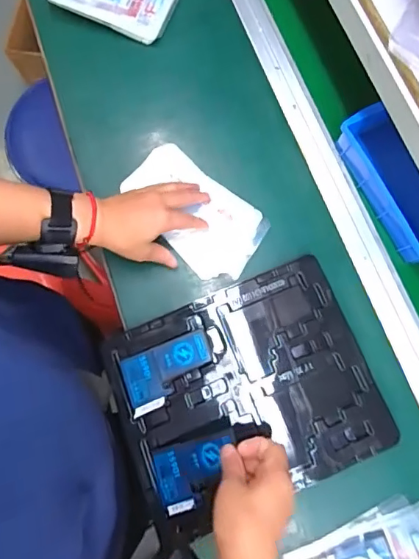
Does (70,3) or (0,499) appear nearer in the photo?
(0,499)

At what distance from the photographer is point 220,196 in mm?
610

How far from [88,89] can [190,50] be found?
16.3 cm

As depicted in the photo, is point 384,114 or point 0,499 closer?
point 0,499

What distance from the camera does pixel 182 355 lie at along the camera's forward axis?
0.576 meters

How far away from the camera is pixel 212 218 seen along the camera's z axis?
61.3cm

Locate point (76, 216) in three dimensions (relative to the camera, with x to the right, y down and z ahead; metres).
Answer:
(-0.140, -0.069, 0.490)

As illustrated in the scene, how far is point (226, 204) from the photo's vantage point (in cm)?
61.0

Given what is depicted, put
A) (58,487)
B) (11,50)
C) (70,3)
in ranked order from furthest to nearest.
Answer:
(11,50) → (70,3) → (58,487)

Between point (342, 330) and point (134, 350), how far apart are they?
0.791 ft

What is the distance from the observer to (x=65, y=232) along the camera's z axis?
48.4cm

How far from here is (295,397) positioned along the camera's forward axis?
57.4 cm

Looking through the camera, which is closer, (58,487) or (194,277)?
(58,487)

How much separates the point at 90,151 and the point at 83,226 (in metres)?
0.219

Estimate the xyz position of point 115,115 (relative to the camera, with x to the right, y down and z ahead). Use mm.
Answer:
(-141, -244, 661)

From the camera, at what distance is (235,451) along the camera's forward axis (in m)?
0.518

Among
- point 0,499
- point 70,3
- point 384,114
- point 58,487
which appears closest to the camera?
point 0,499

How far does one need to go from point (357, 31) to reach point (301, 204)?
0.234 metres

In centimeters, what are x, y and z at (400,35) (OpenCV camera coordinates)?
(15.6, -19.9, 35.4)

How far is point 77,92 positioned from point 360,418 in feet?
1.868

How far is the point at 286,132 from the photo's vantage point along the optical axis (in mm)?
644

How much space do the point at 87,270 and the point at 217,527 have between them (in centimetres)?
72.0

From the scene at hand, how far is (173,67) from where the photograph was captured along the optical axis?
641 millimetres
